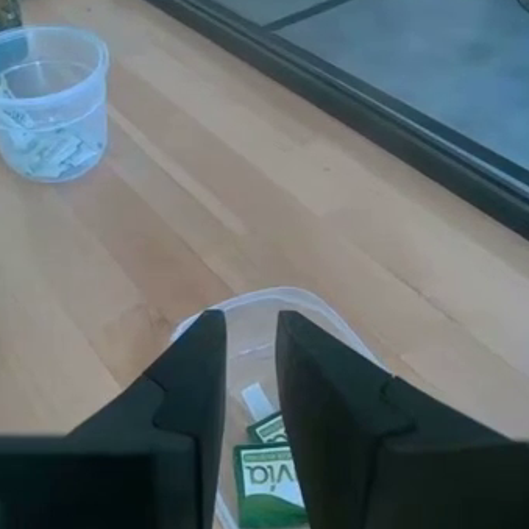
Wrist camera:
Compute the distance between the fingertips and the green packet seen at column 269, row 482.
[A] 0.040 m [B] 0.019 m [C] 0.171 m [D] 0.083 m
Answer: [C]
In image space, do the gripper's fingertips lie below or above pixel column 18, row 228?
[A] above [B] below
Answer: [B]
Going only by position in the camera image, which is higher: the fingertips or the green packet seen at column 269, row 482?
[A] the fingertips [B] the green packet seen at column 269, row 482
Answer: [A]
